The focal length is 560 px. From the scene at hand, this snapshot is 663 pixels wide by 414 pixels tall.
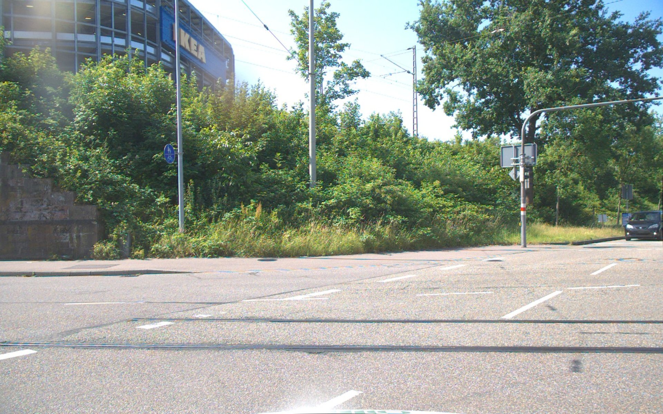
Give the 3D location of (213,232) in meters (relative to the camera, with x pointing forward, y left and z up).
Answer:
(18.59, 4.11, -0.90)

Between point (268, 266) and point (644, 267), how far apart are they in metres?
9.71

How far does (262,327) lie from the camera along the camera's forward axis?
24.6 ft

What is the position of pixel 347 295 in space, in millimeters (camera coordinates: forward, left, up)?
(10008, -198, -1580)

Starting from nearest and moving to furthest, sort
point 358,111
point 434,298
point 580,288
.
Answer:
point 434,298 < point 580,288 < point 358,111

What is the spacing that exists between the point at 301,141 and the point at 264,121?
3.19 m

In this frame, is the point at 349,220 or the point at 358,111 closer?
the point at 349,220

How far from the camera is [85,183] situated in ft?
60.7

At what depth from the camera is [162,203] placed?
19.3 metres

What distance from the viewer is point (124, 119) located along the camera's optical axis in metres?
20.7

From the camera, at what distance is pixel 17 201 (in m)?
18.1

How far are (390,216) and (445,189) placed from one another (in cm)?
794

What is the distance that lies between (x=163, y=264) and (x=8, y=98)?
10.3m

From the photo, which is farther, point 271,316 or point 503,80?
point 503,80

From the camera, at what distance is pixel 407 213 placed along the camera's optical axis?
905 inches

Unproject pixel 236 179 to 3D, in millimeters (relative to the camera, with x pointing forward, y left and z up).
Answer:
(20432, 3670, 828)

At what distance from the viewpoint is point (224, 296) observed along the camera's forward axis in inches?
394

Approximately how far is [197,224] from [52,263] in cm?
463

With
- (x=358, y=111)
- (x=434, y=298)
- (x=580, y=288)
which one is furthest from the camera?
(x=358, y=111)

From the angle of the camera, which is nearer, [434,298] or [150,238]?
[434,298]

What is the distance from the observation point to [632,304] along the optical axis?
27.9ft

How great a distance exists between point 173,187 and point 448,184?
553 inches

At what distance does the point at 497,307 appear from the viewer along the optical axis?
833cm
